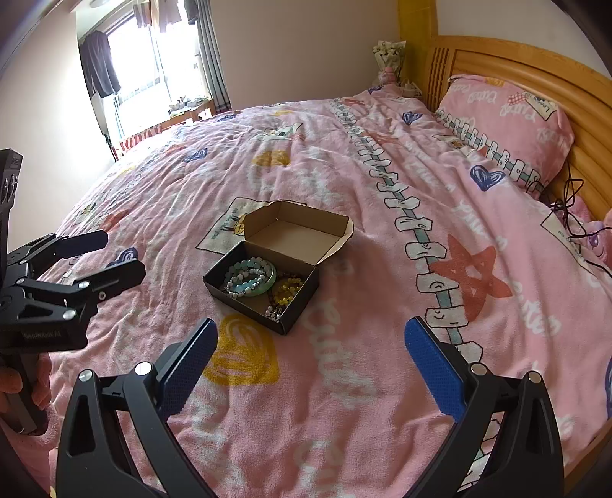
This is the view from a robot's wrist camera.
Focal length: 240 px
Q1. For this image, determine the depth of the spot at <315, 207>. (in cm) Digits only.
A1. 47.7

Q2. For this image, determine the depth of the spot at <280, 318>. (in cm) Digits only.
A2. 27.8

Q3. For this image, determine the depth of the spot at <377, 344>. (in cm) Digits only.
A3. 27.4

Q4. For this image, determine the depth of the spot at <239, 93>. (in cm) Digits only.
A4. 163.4

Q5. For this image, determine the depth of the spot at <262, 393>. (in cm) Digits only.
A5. 24.3

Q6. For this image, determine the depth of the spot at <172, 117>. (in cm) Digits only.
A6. 168.1

